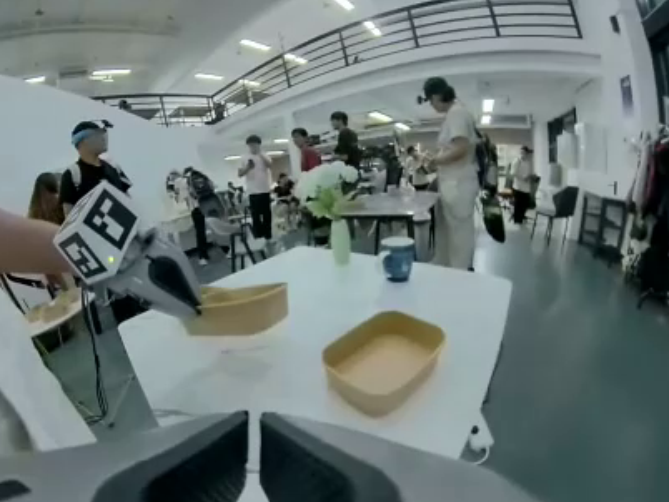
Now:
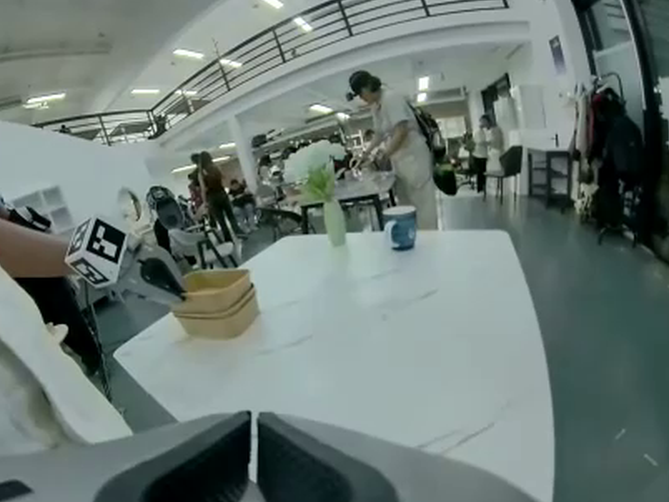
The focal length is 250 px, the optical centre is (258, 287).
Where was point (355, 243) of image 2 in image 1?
[360, 265]
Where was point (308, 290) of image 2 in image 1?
[290, 302]
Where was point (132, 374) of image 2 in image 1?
[125, 344]
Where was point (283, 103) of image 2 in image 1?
[341, 107]
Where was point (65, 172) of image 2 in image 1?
[119, 147]
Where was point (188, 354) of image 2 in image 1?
[171, 337]
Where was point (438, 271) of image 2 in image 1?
[415, 310]
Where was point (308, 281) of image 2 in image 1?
[295, 294]
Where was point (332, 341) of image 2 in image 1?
[282, 354]
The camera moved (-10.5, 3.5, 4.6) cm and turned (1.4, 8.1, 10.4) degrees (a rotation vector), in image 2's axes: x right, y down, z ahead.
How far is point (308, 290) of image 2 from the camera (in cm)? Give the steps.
Same point in image 1: (290, 302)
Lens distortion: small
Corrected for the turn = (290, 302) rotated by (-1.4, -8.1, -10.4) degrees = (257, 305)
Shift in x = 257 − 308 = -51 px
Pixels from centre = 257 − 258 = -1 px
Depth = (focal length × move right − pixels from centre × move ahead) / shift = (250 × (-10.5) − (-1) × 4.6) / (-51) = (-2625 − (-4.6)) / (-51) = -2620.4 / (-51) = 51.4 cm
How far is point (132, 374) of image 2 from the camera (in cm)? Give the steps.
Same point in image 1: (125, 344)
Lens distortion: too large to triangulate
Estimated depth ≈ 42.4 cm
